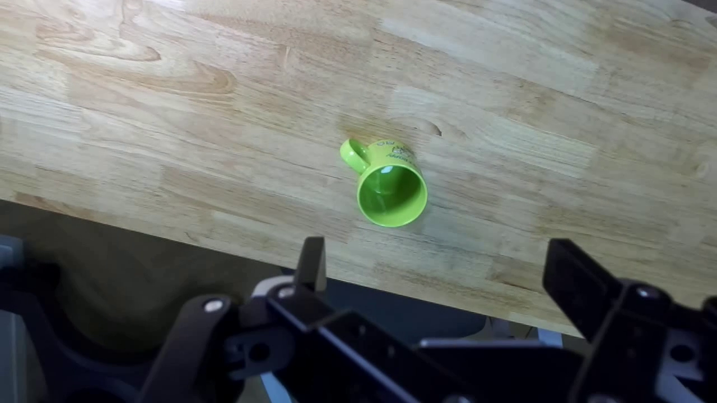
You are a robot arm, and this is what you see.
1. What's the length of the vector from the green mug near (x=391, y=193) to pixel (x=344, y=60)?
The distance is about 18.8 cm.
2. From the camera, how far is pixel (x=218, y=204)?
The depth is 60.3 cm.
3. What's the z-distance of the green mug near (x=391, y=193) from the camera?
58.0 cm.
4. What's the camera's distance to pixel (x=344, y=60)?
That's 51.5 cm.
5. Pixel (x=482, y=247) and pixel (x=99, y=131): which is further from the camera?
Pixel (x=482, y=247) is farther.
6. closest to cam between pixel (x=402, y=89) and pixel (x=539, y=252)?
It's pixel (x=402, y=89).
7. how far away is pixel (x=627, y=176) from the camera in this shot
That's 59.5 cm.
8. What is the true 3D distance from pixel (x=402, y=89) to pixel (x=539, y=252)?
My estimate is 34.4 cm.
